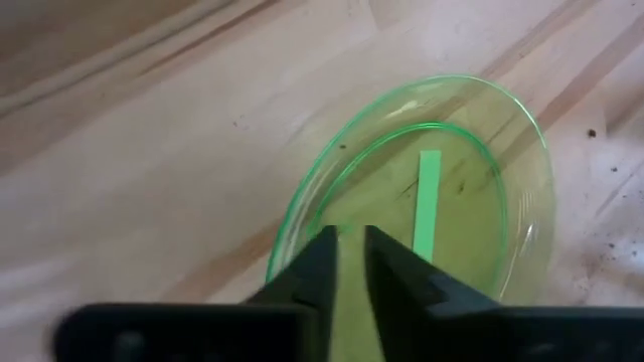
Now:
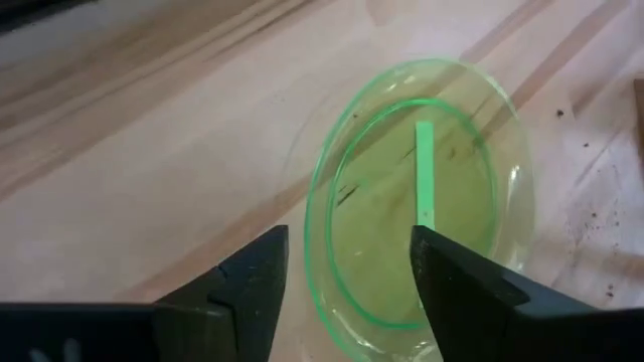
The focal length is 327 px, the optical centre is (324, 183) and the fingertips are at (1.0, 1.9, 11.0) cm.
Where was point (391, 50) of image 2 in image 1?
[396, 62]
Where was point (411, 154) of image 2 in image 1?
[411, 188]
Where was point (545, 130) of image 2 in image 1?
[573, 153]
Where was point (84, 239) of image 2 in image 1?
out of view
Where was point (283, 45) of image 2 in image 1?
[248, 56]
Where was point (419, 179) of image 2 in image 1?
[418, 216]
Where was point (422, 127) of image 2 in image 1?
[427, 156]
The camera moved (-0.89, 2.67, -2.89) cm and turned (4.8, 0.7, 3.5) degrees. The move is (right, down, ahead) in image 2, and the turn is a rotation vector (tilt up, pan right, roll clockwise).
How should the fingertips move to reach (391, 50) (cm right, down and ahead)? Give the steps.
Same point in image 1: (396, 62)
Lens distortion: small
Corrected for the turn = (396, 62) rotated by (-4.8, -0.7, -3.5) degrees = (383, 89)
Parallax in y = 89 − 50 = 39 px
Pixels from centre = 89 − 183 = -94 px
Depth = (focal length × move down − pixels from centre × move ahead) / parallax = (327 × 2.67 − (-94) × (-2.89)) / 39 = (873.09 − 271.66) / 39 = 601.43 / 39 = 15.4 cm
Right of the camera = (x − centre x) × depth / focal length = (391 − 324) × 15.4 / 327 = 3.2 cm
Down from the camera = (y − centre y) × depth / focal length = (50 − 183) × 15.4 / 327 = -6.3 cm
From the fingertips = (right, down, depth) − fingertips = (3.2, -6.3, 15.4) − (1.0, 1.9, 11.0) = (2.2, -8.2, 4.4) cm
Between the fingers? no
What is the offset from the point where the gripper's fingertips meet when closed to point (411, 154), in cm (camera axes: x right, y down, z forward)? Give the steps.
Same point in image 1: (411, 188)
Lens distortion: small
Corrected for the turn = (411, 188) rotated by (-4.8, -0.7, -3.5) degrees = (408, 210)
Parallax in y = 210 − 154 = 56 px
Pixels from centre = 210 − 183 = 27 px
Depth = (focal length × move down − pixels from centre × move ahead) / parallax = (327 × 2.67 − 27 × (-2.89)) / 56 = (873.09 − (-78.03)) / 56 = 951.12 / 56 = 17.0 cm
Right of the camera = (x − centre x) × depth / focal length = (411 − 324) × 17.0 / 327 = 4.5 cm
Down from the camera = (y − centre y) × depth / focal length = (154 − 183) × 17.0 / 327 = -1.5 cm
From the fingertips = (right, down, depth) − fingertips = (4.5, -1.5, 17.0) − (1.0, 1.9, 11.0) = (3.5, -3.4, 6.0) cm
Between the fingers? no
